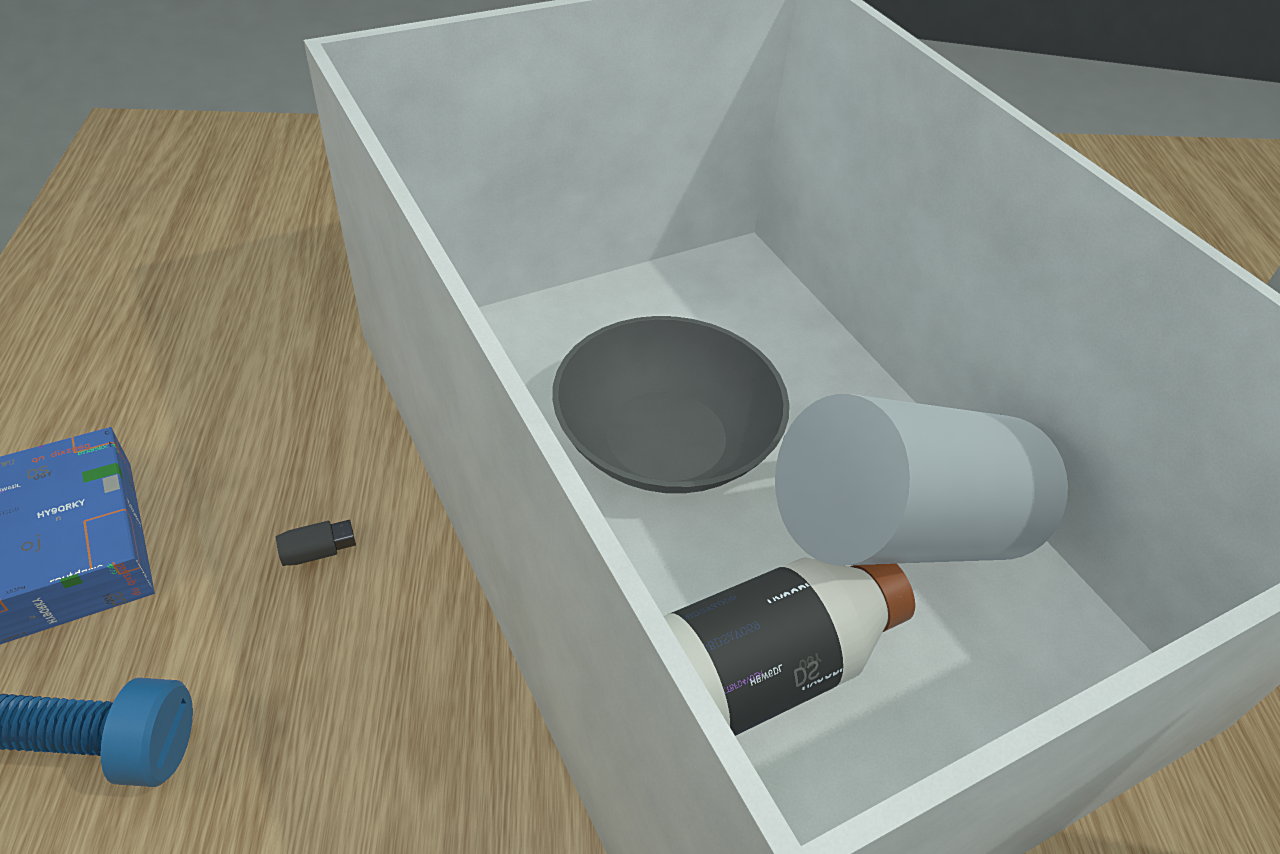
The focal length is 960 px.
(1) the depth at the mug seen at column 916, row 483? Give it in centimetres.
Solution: 34.5
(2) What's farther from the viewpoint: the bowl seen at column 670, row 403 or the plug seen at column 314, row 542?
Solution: bowl
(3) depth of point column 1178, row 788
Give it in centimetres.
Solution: 38.6
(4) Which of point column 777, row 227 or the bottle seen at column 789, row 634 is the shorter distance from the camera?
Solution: bottle seen at column 789, row 634
